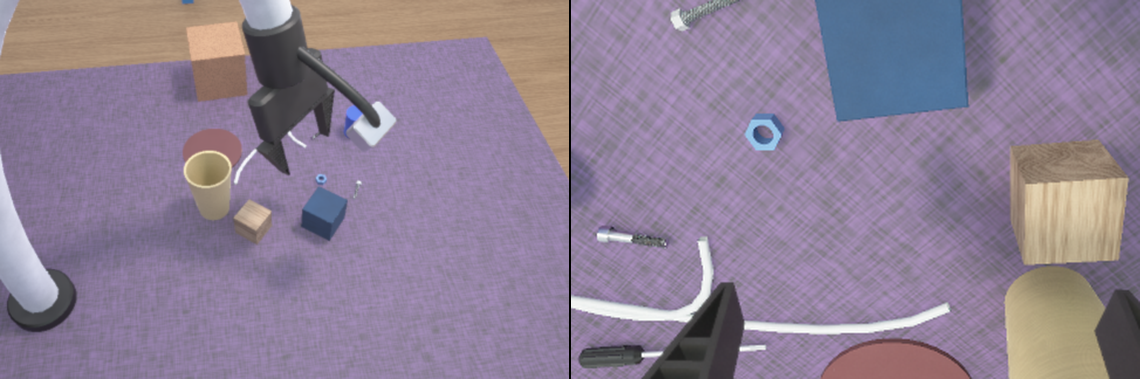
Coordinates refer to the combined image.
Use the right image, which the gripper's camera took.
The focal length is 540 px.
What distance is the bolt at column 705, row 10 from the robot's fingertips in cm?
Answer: The straight-line distance between the gripper tips and the bolt at column 705, row 10 is 18.0 cm.
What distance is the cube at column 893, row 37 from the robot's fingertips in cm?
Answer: The straight-line distance between the gripper tips and the cube at column 893, row 37 is 10.9 cm.
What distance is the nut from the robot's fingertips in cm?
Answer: The straight-line distance between the gripper tips and the nut is 16.8 cm.
